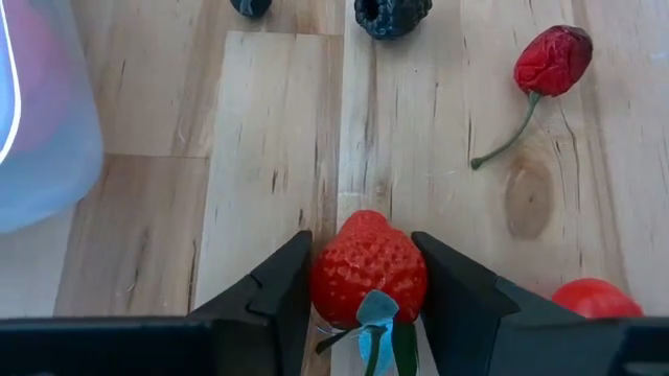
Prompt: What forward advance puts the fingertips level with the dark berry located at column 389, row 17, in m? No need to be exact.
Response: 0.03

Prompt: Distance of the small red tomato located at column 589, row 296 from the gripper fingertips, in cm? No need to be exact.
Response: 6

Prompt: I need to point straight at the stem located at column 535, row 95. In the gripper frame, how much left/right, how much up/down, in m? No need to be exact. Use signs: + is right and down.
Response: (+0.06, -0.05)

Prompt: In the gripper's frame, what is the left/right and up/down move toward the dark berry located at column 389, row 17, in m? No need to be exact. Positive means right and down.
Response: (+0.01, -0.07)

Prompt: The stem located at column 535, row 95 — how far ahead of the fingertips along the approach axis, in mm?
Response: 27

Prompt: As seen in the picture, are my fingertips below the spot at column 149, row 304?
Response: No.

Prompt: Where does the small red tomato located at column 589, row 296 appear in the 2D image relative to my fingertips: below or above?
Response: Below.

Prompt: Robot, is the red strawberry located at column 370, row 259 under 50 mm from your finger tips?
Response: Yes.

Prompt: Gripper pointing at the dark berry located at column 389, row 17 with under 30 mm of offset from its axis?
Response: No.

